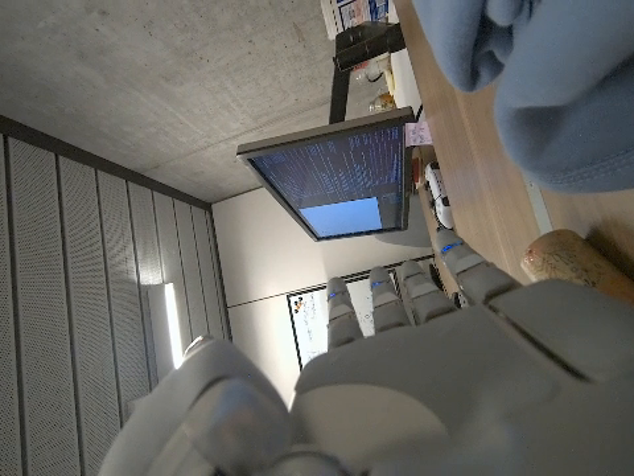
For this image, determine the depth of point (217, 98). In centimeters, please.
145.1
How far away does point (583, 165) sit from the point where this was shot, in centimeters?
12.7
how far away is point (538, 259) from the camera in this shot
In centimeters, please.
18.2
